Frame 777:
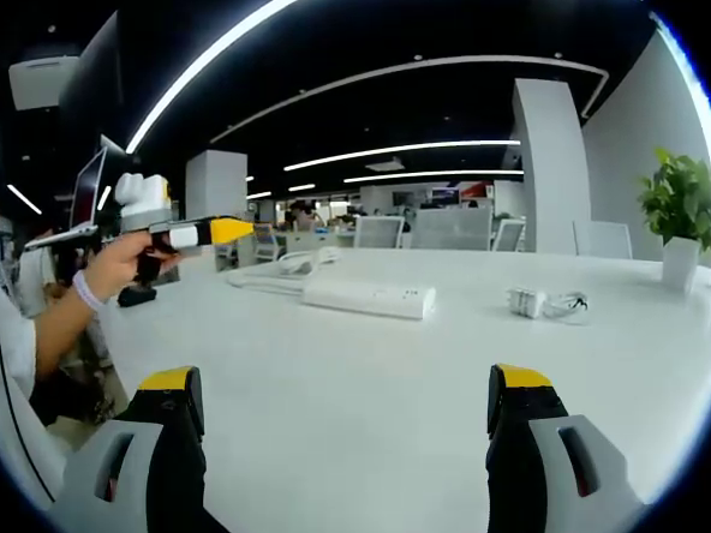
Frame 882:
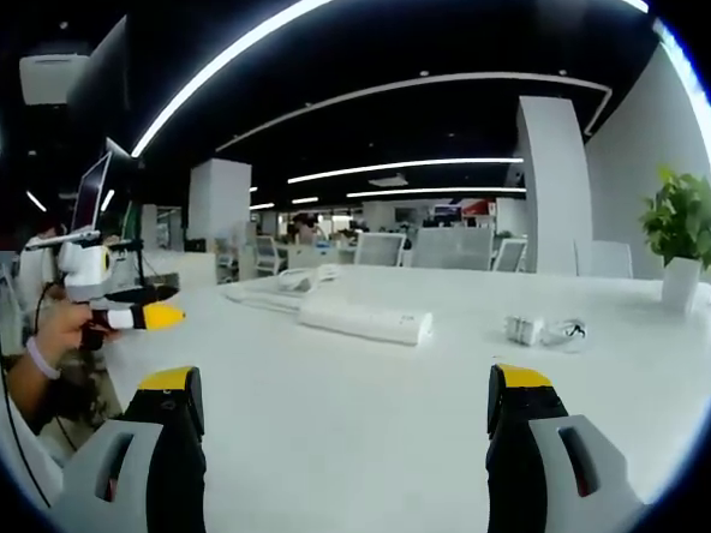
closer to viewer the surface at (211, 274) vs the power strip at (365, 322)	The power strip at (365, 322).
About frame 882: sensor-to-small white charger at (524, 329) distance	0.29 metres.
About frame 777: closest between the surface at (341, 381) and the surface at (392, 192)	The surface at (341, 381).
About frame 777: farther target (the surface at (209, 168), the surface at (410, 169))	The surface at (410, 169).
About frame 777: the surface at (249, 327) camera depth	0.31 metres.
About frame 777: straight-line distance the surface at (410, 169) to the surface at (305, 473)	4.97 metres.
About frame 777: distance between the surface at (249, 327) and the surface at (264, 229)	3.45 metres.
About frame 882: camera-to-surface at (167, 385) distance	0.07 metres.
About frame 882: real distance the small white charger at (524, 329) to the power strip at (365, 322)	0.23 metres.
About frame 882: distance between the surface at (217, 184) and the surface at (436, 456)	4.95 metres.
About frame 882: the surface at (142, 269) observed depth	1.24 metres.
